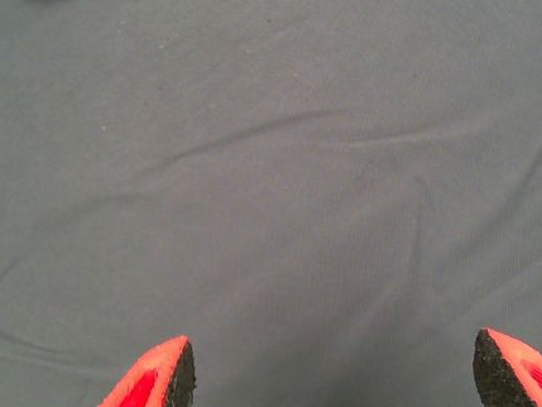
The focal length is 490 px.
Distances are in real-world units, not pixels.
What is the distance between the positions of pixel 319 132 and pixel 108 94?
0.371 feet

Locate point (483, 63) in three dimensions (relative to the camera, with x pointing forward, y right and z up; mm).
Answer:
(256, 112, 74)

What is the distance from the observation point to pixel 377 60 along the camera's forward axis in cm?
25.8

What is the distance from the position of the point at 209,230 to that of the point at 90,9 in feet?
0.427

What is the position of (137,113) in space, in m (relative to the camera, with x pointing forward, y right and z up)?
(0.263, -0.070, 0.047)

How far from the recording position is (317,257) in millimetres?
264

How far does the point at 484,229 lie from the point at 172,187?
0.170 metres

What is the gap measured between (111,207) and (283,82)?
11.4 cm

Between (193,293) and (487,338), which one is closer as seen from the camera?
(487,338)

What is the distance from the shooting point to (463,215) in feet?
0.852

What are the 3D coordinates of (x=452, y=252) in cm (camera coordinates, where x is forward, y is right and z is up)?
(26.1, 9.9, -2.7)

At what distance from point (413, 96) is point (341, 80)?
39 millimetres

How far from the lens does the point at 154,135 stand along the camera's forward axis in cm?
26.4

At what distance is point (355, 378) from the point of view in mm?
266

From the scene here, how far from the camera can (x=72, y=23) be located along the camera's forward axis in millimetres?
262

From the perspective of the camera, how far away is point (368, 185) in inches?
10.28

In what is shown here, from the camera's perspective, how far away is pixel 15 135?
26.6 centimetres

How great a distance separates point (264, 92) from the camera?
261 mm

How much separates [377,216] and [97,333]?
16.7 centimetres

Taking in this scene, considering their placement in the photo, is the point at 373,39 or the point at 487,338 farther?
the point at 373,39
